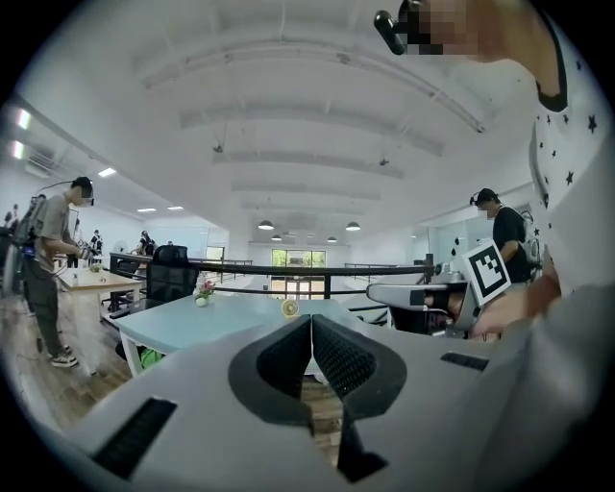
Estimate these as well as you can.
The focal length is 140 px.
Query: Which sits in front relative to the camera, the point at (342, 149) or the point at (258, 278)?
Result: point at (342, 149)
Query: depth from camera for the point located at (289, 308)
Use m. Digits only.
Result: 0.61
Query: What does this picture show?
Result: A fisheye view from a gripper shows a bright, white-ceilinged room with tables, a black office chair and several people, some wearing caps and backpacks.
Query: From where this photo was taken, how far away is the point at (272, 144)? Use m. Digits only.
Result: 2.90
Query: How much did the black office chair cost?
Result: The photo can't show what the chair cost.
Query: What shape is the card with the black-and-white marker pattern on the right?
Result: The marker card is square.
